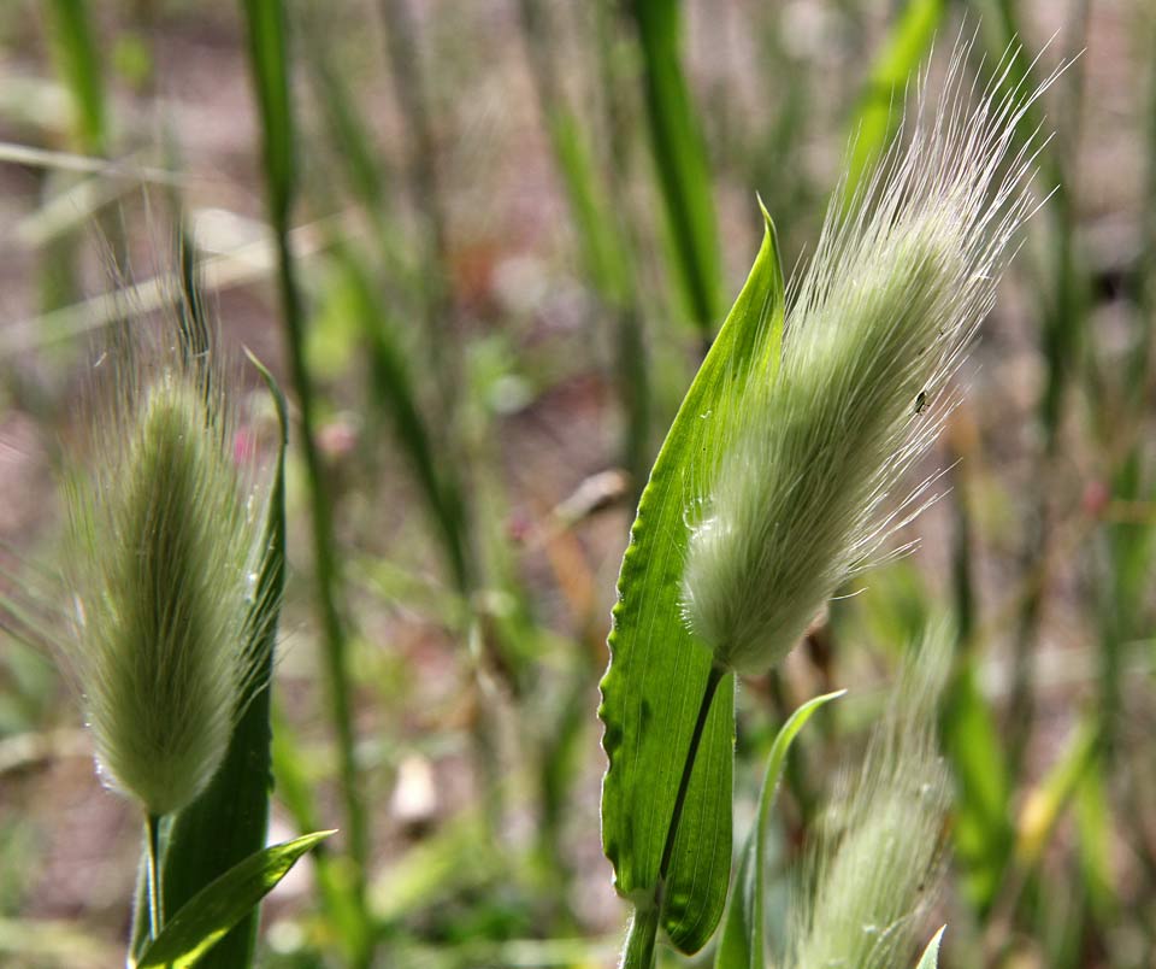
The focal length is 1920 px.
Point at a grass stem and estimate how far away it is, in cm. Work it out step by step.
Pixel: (690, 764)
Opposite edges: (661, 875), (717, 665)
Apparent size = √((717 - 661)² + (875 - 665)²) = 217 px
True size ≈ 1.4 cm
Depth = focal length · true size / apparent size = 1920 · 1.4 / 217 = 12.4 cm
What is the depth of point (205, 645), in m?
0.131
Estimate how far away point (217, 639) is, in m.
0.131
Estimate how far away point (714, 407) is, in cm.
12.7
